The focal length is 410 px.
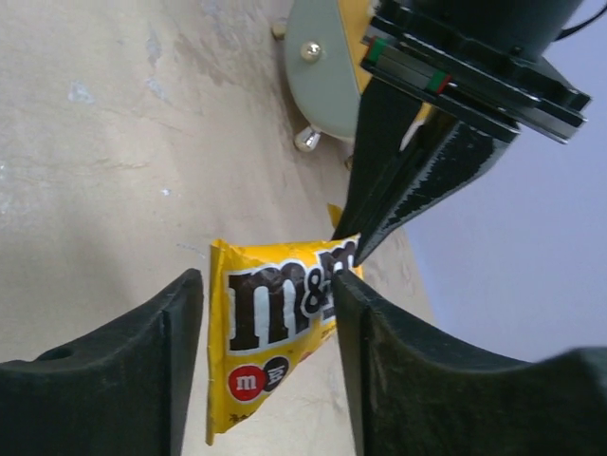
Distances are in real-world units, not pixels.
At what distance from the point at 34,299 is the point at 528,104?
0.24 m

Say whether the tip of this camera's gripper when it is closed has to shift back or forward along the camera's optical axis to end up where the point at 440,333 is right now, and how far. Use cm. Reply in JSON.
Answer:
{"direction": "back", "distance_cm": 6.1}

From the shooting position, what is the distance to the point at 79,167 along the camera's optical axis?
24.4 cm

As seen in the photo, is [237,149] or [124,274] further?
[237,149]

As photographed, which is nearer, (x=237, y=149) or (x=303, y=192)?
(x=237, y=149)

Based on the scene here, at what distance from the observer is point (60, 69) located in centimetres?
25.3

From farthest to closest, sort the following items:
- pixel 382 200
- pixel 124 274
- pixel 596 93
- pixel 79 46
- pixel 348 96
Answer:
1. pixel 596 93
2. pixel 348 96
3. pixel 79 46
4. pixel 124 274
5. pixel 382 200

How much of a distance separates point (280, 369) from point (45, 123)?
0.21 metres

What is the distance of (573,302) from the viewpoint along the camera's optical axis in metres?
0.63

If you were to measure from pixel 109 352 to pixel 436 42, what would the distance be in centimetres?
13.9

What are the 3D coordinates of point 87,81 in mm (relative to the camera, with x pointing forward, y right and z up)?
(268, -146, 99)

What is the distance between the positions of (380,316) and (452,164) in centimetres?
8.4

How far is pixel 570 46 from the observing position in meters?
0.60

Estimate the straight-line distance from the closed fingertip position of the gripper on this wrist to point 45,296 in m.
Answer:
0.14

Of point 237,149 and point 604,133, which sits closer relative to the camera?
point 237,149

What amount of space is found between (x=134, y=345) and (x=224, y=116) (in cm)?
33.2

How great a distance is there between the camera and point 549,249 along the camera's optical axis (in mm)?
635

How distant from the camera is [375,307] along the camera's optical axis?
0.10 meters

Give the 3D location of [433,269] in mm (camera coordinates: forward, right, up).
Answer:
(715, 219, -70)

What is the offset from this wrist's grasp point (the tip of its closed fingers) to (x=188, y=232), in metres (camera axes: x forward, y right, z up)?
(0.155, -0.074, 0.014)

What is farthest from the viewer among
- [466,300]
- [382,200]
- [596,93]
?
[466,300]

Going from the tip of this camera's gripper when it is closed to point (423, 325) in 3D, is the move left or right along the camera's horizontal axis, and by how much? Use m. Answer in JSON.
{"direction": "right", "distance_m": 0.040}

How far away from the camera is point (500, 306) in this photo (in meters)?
0.67

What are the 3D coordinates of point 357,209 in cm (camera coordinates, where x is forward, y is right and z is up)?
(17.7, 2.2, 0.8)

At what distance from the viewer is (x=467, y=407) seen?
0.04m

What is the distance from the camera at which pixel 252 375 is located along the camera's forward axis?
13.1cm

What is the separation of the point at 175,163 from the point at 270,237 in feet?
0.38
